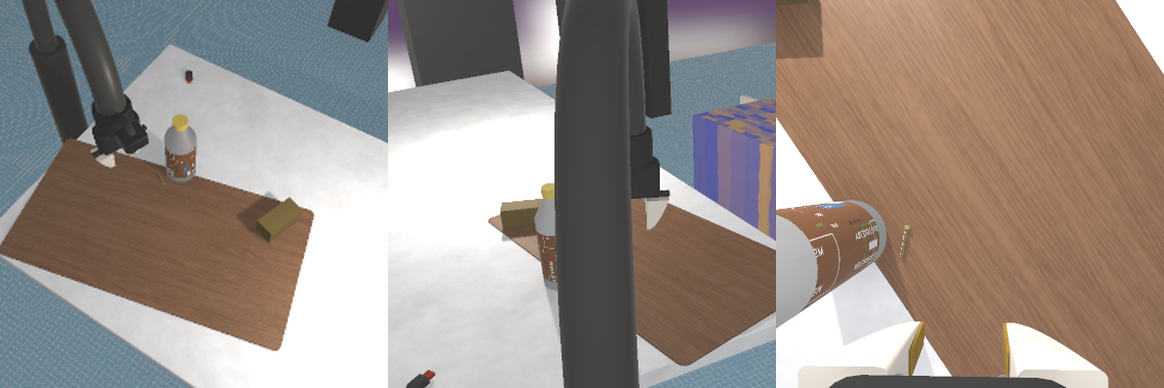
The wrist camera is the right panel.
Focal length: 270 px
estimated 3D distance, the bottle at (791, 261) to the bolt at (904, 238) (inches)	4.3
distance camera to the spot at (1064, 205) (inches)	9.0
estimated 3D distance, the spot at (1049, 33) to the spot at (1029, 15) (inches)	0.9
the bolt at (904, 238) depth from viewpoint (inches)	9.4
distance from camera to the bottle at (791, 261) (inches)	5.2
